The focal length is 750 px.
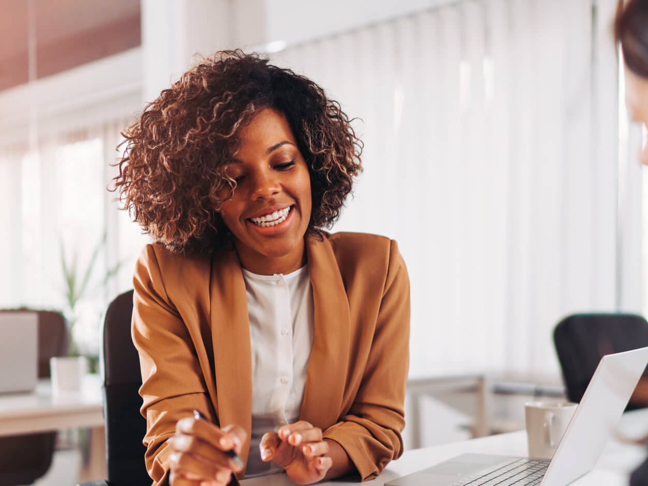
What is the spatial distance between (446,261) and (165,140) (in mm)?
2412

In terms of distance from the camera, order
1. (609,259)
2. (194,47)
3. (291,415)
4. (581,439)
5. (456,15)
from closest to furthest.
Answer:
(581,439)
(291,415)
(609,259)
(456,15)
(194,47)

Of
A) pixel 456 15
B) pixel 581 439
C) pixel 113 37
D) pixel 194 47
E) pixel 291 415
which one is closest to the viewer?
pixel 581 439

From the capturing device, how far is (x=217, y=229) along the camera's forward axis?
4.42ft

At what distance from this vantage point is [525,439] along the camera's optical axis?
1.45 meters

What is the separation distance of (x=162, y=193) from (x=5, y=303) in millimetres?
5164

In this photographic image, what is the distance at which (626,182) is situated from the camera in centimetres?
291

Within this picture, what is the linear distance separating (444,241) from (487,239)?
247 millimetres

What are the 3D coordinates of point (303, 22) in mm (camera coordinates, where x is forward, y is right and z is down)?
(4160, -110, -1222)

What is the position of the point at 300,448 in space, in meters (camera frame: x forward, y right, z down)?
(1.03, -0.03, 0.28)

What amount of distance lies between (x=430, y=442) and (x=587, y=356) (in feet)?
6.16

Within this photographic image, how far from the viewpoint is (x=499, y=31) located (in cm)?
331

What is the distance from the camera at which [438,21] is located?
3.55 meters

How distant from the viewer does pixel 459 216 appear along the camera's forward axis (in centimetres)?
347

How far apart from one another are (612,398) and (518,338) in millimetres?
2376

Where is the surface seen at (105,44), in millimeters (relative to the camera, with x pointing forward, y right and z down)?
(5218, -1478, -1348)

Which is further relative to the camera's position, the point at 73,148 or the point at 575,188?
the point at 73,148

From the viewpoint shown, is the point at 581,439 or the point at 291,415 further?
the point at 291,415

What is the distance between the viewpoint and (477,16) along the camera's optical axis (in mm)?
3399

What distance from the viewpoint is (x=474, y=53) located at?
3409mm

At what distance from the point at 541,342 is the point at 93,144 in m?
3.63

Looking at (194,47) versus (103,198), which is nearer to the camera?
(194,47)

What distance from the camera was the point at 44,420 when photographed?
212cm
